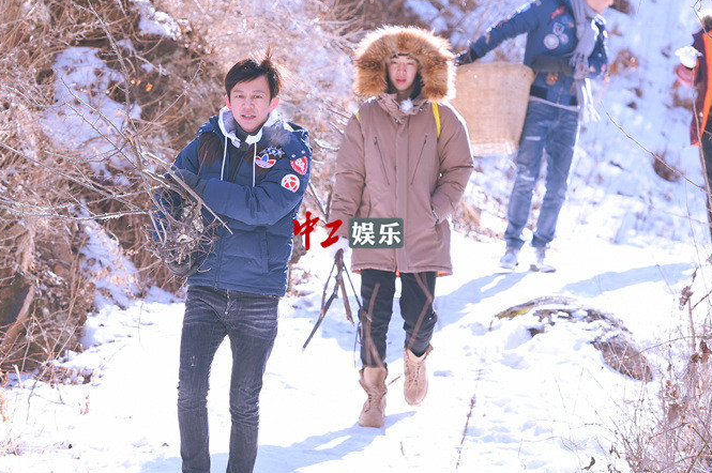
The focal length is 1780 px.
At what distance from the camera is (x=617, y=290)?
15.1m

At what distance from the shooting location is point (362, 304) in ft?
33.5

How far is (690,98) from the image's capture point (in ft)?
102

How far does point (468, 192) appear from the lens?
73.6 ft

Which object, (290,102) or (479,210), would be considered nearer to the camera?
(290,102)

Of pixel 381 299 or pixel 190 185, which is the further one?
pixel 381 299

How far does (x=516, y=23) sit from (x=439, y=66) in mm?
4665

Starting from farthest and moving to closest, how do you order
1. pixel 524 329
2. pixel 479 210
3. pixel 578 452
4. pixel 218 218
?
pixel 479 210, pixel 524 329, pixel 578 452, pixel 218 218

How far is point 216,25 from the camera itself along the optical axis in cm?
1544

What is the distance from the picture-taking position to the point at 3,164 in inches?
469

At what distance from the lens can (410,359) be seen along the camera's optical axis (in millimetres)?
10199

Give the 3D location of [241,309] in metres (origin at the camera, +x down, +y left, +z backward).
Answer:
(0.30, 0.46, -7.21)

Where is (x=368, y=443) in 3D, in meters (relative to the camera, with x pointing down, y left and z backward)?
(1.09, -0.07, -9.39)

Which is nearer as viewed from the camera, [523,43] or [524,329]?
[524,329]

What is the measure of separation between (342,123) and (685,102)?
1677 centimetres

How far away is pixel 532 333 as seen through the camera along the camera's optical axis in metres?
12.3

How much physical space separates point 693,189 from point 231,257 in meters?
18.6

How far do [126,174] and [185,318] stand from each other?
6.69 metres

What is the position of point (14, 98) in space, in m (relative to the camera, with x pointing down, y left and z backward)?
(-0.91, 2.25, -11.72)

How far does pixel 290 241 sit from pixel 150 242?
26.5 inches

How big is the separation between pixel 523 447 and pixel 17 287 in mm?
4338

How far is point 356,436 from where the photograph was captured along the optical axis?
970 centimetres

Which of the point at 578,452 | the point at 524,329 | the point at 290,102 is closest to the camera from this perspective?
the point at 578,452
